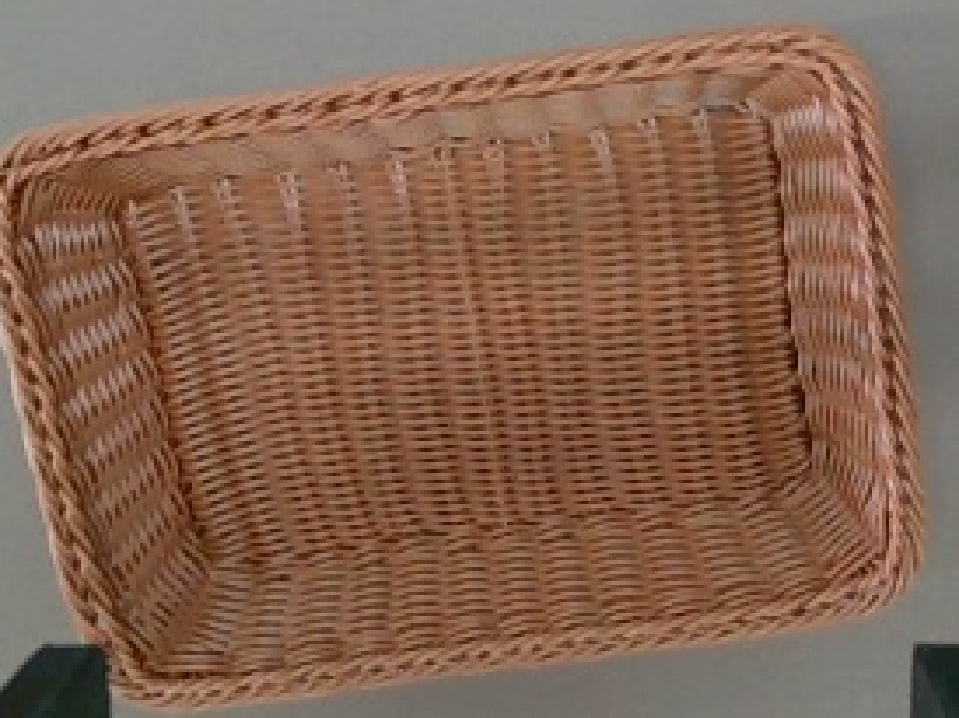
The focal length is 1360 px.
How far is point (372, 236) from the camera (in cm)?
56.9
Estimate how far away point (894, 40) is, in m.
0.56
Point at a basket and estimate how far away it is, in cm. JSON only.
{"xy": [484, 366], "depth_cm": 57.9}
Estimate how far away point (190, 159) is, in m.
0.54
